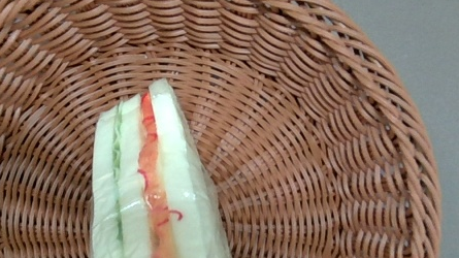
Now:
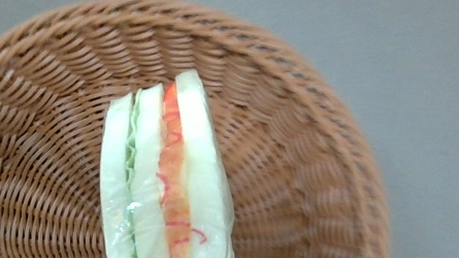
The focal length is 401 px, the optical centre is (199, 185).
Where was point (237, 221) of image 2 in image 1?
[265, 204]
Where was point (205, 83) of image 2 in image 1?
[232, 50]
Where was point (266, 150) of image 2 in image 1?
[299, 125]
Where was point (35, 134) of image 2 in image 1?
[41, 108]
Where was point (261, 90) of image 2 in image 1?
[296, 55]
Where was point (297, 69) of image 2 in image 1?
[341, 27]
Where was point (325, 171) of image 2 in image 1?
[366, 147]
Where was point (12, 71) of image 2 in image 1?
[18, 32]
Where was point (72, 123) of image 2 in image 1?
[83, 95]
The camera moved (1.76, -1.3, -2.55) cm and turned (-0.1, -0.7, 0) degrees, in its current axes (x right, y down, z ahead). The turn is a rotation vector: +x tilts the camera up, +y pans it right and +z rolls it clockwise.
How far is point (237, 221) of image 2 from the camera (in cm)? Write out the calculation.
In image 1: (265, 204)
Lens distortion: small
Corrected for the turn = (265, 204) rotated by (0.1, 0.7, 0) degrees = (270, 203)
Shift in x = 270 - 237 = 33 px
Pixels from centre = 270 - 199 = 71 px
Depth = (focal length · move right - pixels from centre · move ahead) / shift = (401 · 1.76 - 71 · (-2.55)) / 33 = (705.76 - (-181.05)) / 33 = 886.81 / 33 = 26.9 cm
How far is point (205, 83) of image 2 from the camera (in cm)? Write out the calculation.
In image 1: (232, 50)
Lens distortion: small
Corrected for the turn = (232, 50) rotated by (0.1, 0.7, 0) degrees = (237, 49)
Shift in y = 49 - 83 = -34 px
Pixels from centre = 49 - 185 = -136 px
Depth = (focal length · move down - pixels from centre · move ahead) / shift = (401 · (-1.3) - (-136) · (-2.55)) / (-34) = (-521.3 - 346.8) / (-34) = -868.1 / (-34) = 25.5 cm
